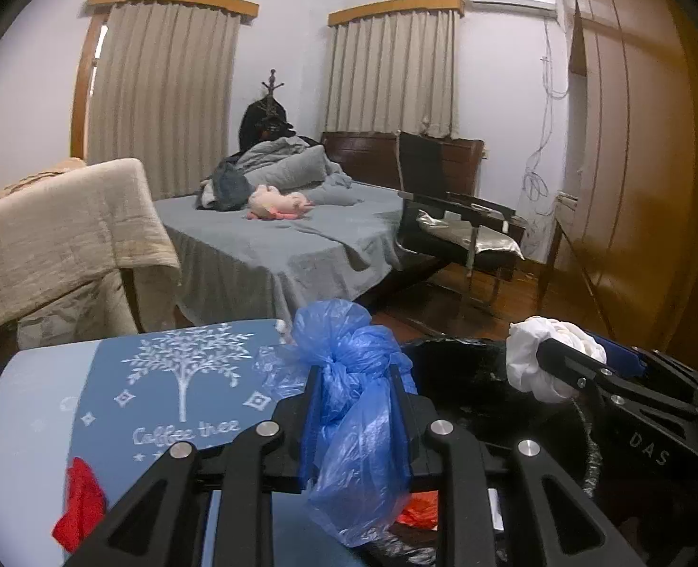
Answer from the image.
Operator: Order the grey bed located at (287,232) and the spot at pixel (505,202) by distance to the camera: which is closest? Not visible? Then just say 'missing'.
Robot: the grey bed located at (287,232)
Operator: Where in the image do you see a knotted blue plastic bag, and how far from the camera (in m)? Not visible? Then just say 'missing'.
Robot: (349,431), 0.096 meters
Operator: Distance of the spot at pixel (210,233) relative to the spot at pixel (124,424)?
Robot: ~0.984 meters
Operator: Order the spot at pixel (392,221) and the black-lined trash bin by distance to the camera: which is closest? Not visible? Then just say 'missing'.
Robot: the black-lined trash bin
